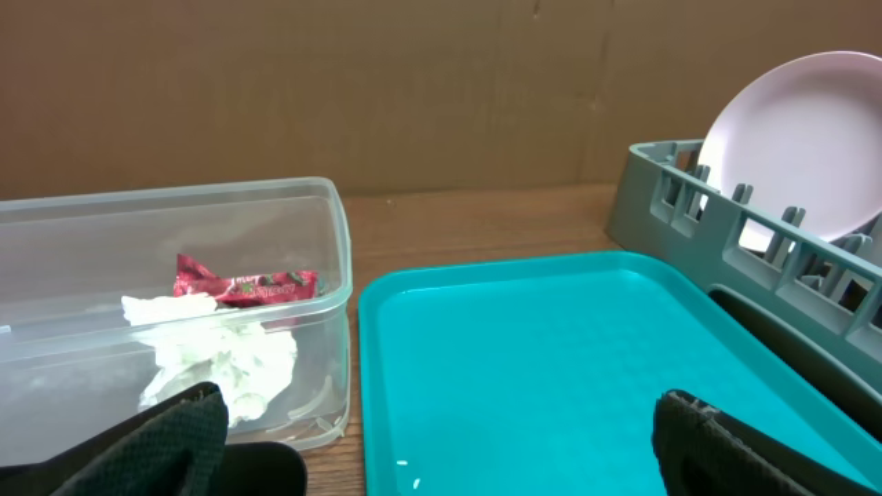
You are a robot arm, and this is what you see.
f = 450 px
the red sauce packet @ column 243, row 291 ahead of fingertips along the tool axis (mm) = 221
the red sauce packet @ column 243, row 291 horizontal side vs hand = left
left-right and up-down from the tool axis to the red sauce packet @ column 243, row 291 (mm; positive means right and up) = (-152, -107)
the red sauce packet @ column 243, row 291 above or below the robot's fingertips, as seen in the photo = above
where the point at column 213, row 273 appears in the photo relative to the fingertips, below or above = above
